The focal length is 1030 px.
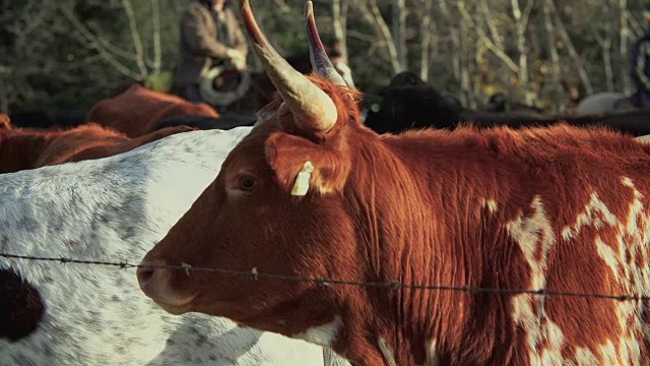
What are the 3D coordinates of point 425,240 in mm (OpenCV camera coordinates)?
(294, 169, 3027)

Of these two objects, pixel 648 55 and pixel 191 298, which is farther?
pixel 648 55

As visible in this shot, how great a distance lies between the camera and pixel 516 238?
9.89 feet

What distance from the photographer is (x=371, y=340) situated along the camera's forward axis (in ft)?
10.00

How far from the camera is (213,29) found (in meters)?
12.1

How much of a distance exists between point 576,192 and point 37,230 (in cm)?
208

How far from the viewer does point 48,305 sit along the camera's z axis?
3881mm

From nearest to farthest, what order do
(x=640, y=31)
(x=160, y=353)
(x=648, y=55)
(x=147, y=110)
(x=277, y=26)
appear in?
(x=160, y=353), (x=147, y=110), (x=648, y=55), (x=640, y=31), (x=277, y=26)

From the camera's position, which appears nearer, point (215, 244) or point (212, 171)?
point (215, 244)

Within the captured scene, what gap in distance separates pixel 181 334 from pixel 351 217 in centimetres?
122

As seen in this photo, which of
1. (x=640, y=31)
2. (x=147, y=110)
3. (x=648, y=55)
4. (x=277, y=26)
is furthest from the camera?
(x=277, y=26)

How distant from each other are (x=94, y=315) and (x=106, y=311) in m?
0.04

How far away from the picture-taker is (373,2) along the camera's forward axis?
16.0 metres

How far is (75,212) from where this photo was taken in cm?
398

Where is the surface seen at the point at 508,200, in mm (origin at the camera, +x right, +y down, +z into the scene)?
(546, 53, 3066)

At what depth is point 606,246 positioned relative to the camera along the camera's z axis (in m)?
2.99

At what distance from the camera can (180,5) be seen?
2516 centimetres

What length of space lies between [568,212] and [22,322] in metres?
2.08

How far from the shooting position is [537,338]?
291cm

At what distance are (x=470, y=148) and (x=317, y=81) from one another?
54 centimetres

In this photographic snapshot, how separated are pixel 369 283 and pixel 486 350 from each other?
39 cm

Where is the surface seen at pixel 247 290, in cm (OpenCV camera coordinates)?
(-23, 32, 305)

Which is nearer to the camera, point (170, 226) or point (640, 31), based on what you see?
point (170, 226)
